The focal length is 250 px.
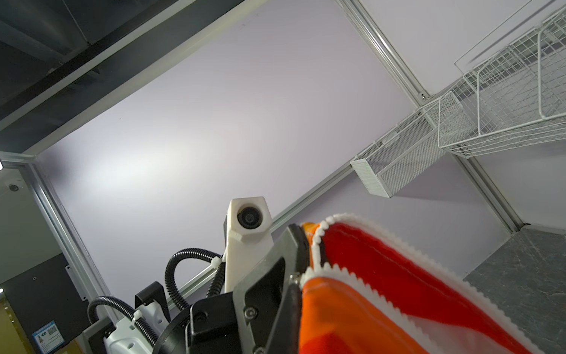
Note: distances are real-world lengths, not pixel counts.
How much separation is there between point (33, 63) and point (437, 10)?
2.845 metres

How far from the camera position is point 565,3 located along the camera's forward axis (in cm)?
30.7

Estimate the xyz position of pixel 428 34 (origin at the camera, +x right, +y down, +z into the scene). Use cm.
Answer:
(35.1, -32.1, 56.0)

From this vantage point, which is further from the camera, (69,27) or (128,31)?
(69,27)

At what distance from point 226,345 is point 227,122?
0.659 m

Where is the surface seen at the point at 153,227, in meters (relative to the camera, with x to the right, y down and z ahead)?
(-0.356, 0.128, 0.752)

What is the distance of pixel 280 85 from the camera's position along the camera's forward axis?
0.755 m

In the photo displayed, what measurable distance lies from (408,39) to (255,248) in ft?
2.224

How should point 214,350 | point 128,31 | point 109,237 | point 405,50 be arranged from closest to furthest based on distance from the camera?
point 214,350
point 405,50
point 109,237
point 128,31

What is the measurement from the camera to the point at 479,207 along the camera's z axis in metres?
0.694

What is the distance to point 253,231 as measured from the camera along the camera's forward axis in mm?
214

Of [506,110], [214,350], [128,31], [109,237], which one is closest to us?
[214,350]

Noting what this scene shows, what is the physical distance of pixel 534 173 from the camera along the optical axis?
21.14 inches

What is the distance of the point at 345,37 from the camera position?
751 millimetres

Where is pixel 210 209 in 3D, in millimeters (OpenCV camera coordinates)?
(-200, 82, 745)

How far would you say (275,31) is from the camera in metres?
0.766

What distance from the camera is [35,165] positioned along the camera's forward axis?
0.767 m

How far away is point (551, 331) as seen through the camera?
40.1 cm

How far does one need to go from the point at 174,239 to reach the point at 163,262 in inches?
2.53

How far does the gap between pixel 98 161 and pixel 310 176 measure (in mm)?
613

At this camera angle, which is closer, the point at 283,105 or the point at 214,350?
the point at 214,350

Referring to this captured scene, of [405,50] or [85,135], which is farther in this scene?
[85,135]
